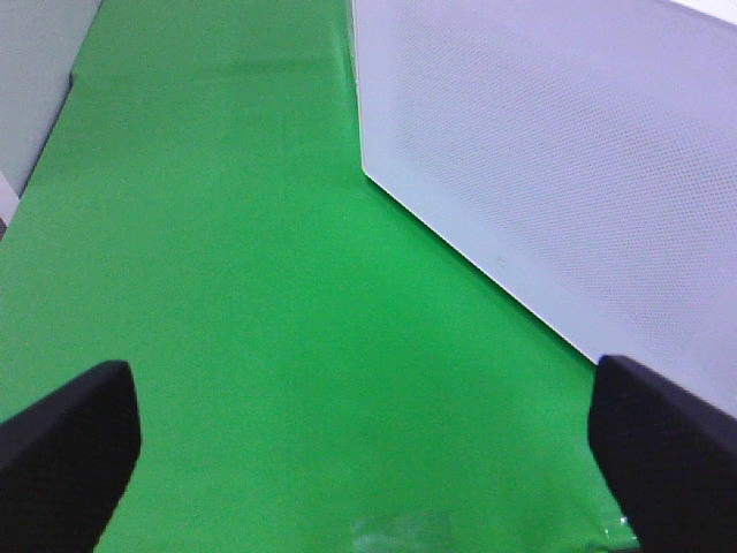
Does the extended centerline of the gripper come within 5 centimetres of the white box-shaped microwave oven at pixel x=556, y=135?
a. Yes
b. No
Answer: b. No
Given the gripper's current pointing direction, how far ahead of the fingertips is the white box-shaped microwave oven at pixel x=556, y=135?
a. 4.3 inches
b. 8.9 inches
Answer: b. 8.9 inches
